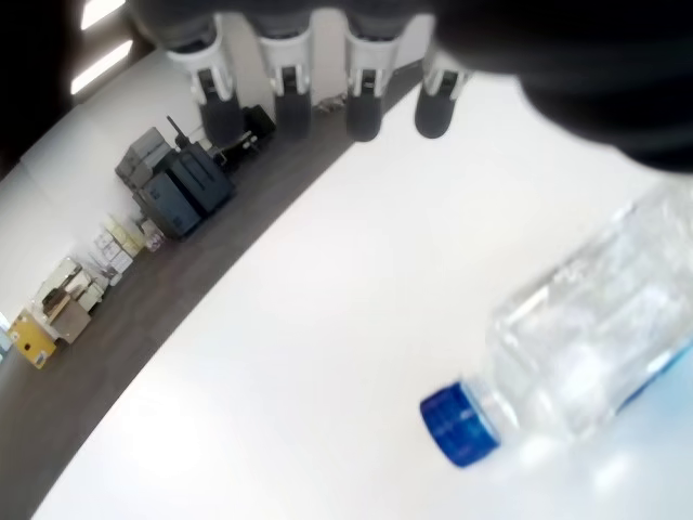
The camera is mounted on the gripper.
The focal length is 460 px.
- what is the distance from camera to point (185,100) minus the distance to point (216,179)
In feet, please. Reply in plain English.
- The depth gap between point (216,179) and the farther point (185,100) is 6.1 feet.
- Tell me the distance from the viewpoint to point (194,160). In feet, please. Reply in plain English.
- From the viewpoint of this photo, point (194,160) is 16.1 feet away.
